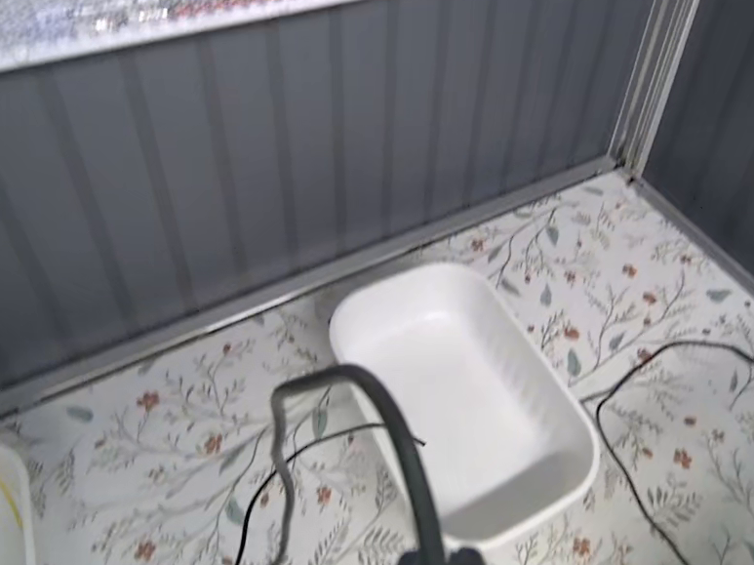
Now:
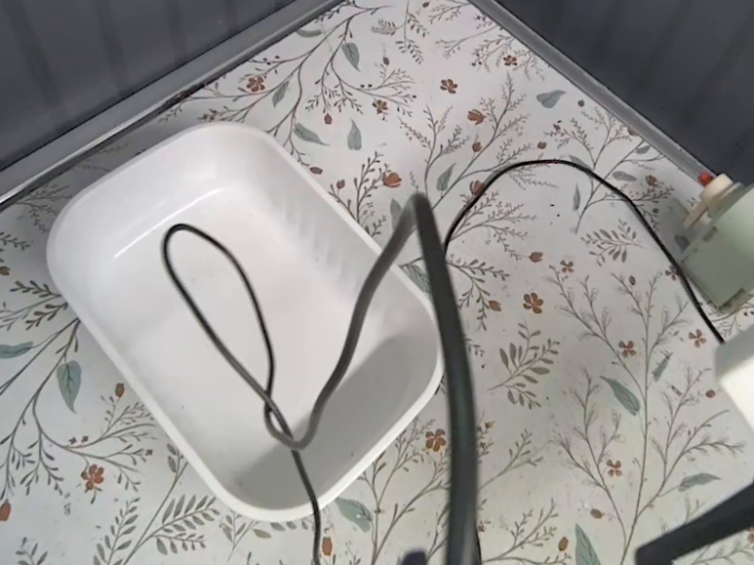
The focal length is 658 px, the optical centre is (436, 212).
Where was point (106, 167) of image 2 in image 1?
[366, 284]
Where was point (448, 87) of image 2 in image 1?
[628, 271]
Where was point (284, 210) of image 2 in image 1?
[486, 337]
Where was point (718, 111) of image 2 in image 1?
out of view
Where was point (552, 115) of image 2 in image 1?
[719, 309]
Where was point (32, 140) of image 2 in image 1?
[320, 258]
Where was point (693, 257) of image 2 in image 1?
out of view
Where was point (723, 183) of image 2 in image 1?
out of view
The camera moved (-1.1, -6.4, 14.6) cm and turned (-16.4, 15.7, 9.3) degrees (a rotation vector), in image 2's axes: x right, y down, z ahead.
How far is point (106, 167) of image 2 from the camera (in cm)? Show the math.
In image 1: (366, 284)
Lens distortion: small
Without the rotation = (366, 284) rotated by (16.4, -15.7, -9.3) degrees = (169, 119)
Parallax in x = 169 - 106 = 63 px
Pixels from centre = 169 - 436 = -267 px
Depth = (focal length * move right - pixels from centre * move ahead) / parallax = (658 * (-1.1) - (-267) * 14.6) / 63 = (-723.8 - (-3898.2)) / 63 = 3174.4 / 63 = 50.4 cm
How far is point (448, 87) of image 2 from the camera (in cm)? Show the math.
In image 1: (628, 271)
Lens distortion: small, but non-square pixels can throw off triangulation
Depth by eye: about 61.3 cm
